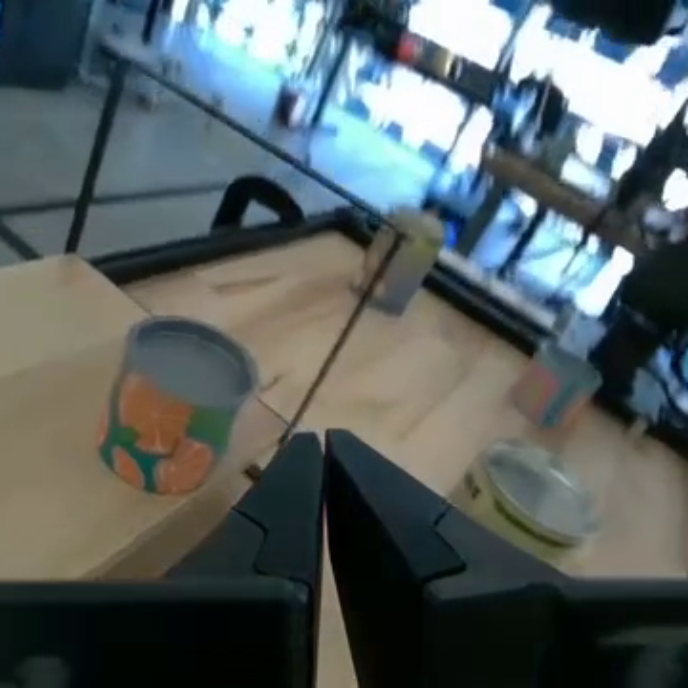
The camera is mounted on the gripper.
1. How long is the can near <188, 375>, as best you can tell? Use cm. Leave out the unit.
8.4
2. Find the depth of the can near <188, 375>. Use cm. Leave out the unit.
28.1
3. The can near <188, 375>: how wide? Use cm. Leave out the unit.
5.5
